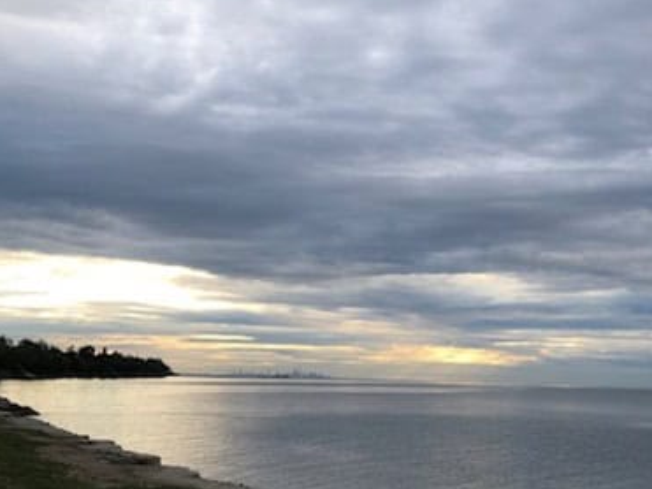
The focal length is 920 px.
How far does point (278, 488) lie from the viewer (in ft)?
90.6

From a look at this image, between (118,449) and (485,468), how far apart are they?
559 inches

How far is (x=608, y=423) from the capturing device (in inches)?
3002

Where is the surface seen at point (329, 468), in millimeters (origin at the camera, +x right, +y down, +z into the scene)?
(134, 8367, 34109)

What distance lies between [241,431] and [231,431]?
2.02 feet

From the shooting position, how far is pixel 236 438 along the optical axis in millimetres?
48979

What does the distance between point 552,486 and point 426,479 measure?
4361 mm

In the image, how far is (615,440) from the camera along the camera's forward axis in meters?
52.7

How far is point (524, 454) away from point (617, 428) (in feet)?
96.7

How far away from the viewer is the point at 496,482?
3033 cm

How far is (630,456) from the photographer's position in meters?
41.9

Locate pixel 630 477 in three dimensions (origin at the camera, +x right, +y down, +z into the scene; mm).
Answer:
(11152, 8565, 32565)

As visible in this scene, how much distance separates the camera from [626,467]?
36.6 meters

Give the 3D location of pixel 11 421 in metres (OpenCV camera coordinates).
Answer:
(-12.12, 6.90, 36.87)

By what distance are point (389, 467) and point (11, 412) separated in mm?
24395

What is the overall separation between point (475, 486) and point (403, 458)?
9.80 metres

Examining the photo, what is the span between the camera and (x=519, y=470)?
112 feet

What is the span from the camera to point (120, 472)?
67.6ft

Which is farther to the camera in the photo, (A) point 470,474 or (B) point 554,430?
(B) point 554,430

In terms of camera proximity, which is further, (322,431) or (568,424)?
(568,424)

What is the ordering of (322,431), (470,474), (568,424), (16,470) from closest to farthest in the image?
1. (16,470)
2. (470,474)
3. (322,431)
4. (568,424)

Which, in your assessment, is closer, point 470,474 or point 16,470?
point 16,470

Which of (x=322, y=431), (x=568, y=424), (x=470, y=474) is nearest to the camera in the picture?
(x=470, y=474)
